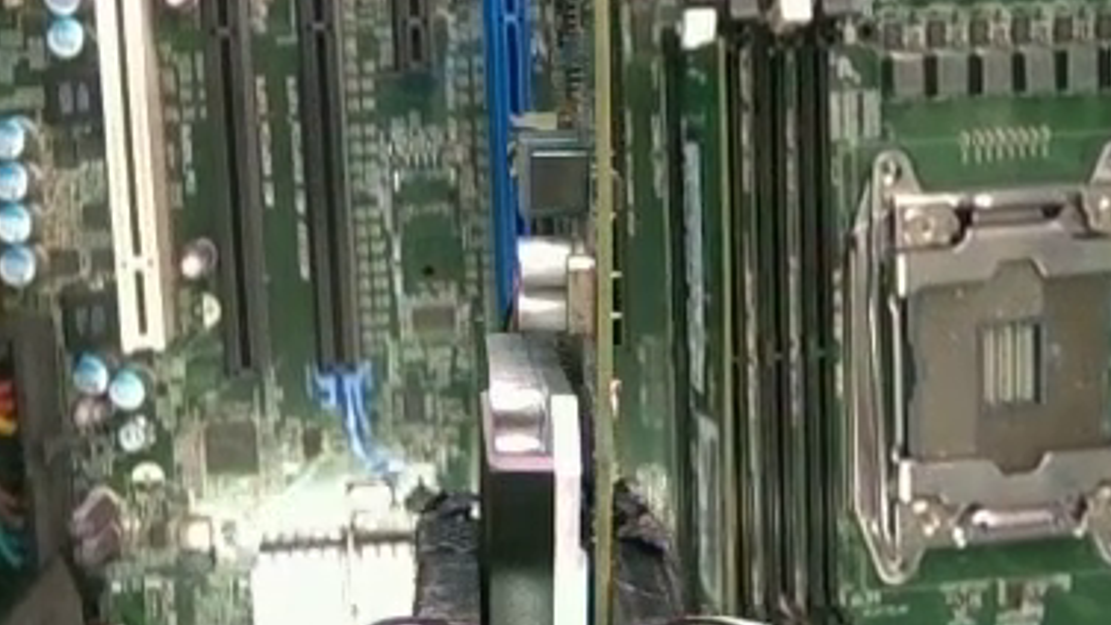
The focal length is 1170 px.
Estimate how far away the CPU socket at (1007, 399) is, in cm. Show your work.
Real size ≈ 8.5 cm
Endpoints: (999, 188), (1013, 542)
Apparent size = √((1013 - 999)² + (542 - 188)²) = 354 px
Depth = focal length · real size / apparent size = 1170 · 8.5 / 354 = 28.1 cm
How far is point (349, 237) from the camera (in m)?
0.26
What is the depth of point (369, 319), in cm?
26.3
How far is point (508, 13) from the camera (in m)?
0.25
